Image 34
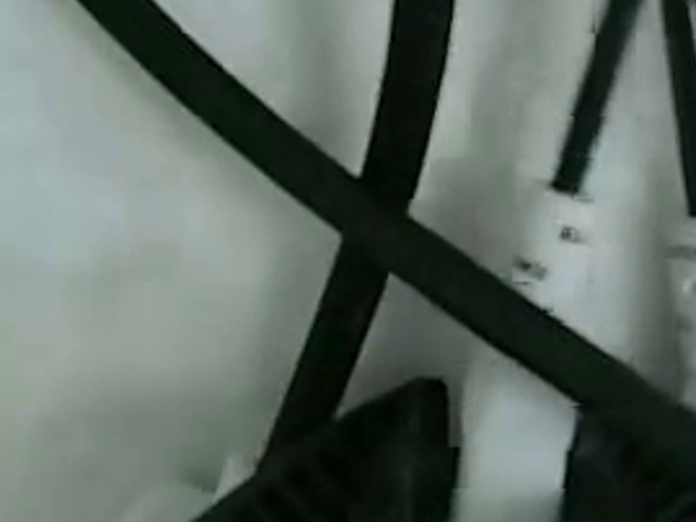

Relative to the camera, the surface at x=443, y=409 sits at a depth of 5.0 in.
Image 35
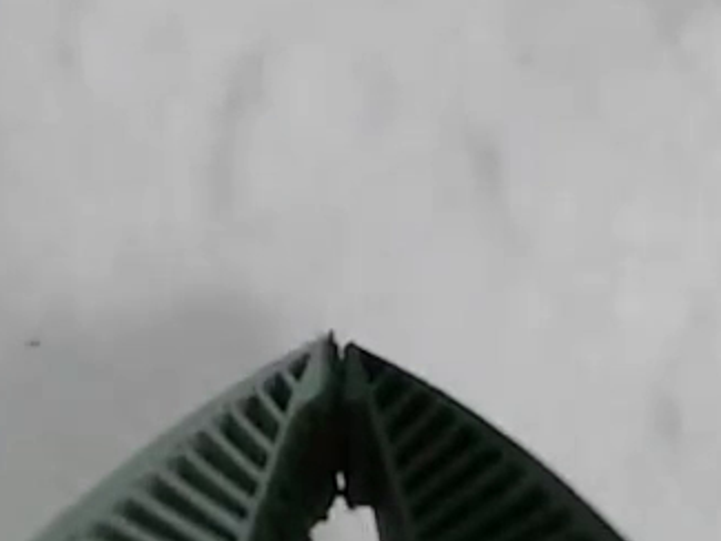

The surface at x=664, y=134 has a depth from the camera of 5.0 in.
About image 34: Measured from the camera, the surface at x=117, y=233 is 5.2 in away.
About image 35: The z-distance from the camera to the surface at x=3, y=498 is 5.1 in.
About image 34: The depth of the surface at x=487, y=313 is 4.3 in.
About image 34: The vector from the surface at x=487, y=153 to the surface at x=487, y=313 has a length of 0.8 in.
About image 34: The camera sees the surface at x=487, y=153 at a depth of 4.8 in.
